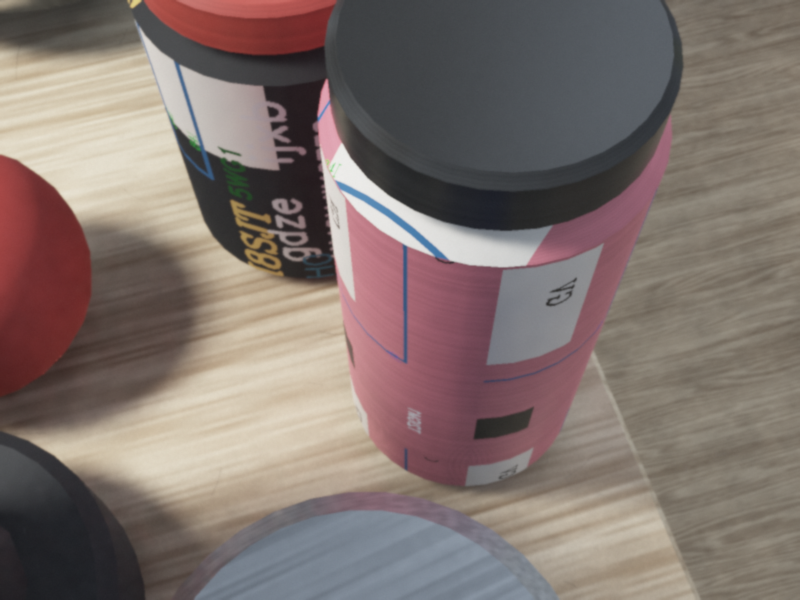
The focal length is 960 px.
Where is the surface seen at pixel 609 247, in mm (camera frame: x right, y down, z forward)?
(36, -9, 164)

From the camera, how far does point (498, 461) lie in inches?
9.74

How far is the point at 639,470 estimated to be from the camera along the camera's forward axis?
0.27 m

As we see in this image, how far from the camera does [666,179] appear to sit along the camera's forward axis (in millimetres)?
1243

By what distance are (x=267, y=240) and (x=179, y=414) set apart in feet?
0.19

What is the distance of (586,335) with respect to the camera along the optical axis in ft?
0.65

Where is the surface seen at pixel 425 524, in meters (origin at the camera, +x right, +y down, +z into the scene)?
(0.004, 0.033, 0.141)

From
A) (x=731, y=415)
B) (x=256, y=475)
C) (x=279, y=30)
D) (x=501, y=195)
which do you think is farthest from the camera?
(x=731, y=415)

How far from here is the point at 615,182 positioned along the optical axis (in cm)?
15.0

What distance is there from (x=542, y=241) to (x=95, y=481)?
0.552 feet

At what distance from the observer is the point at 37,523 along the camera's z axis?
0.23 m

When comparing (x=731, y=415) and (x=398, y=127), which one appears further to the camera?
(x=731, y=415)

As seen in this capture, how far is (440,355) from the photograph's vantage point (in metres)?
0.19

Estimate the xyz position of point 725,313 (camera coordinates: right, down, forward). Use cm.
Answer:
(38.9, 1.6, 115.1)

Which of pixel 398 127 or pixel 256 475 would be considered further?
pixel 256 475

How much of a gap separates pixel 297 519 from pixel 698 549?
3.168ft

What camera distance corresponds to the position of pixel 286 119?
227 mm

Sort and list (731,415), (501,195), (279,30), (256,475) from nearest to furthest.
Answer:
(501,195), (279,30), (256,475), (731,415)

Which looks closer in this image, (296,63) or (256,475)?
(296,63)

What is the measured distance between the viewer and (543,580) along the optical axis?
0.14 meters

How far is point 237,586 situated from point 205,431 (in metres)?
0.14

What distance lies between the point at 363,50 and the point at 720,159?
46.91 inches

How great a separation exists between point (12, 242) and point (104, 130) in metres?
0.10
